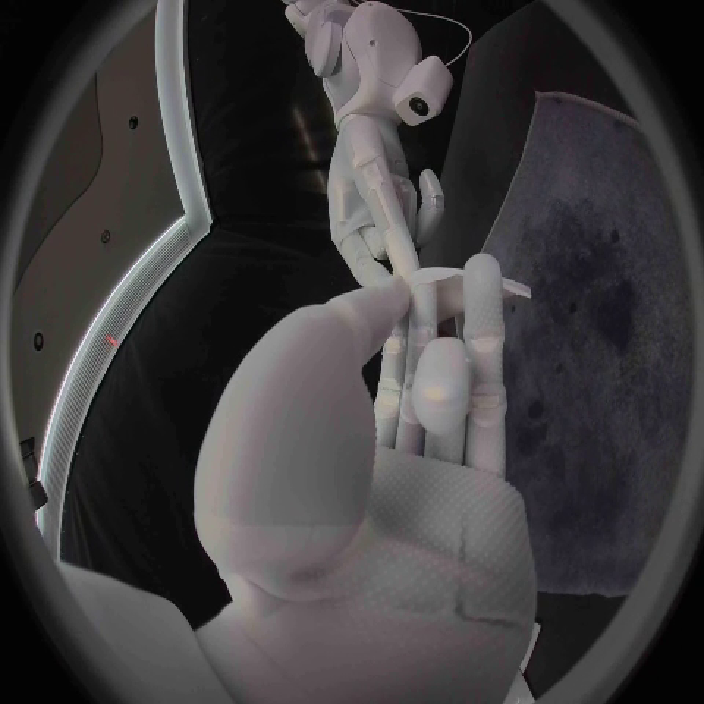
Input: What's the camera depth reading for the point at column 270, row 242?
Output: Around 111.3 cm
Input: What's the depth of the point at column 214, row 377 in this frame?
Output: Around 77.0 cm
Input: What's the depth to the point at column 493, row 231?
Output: Around 20.9 cm
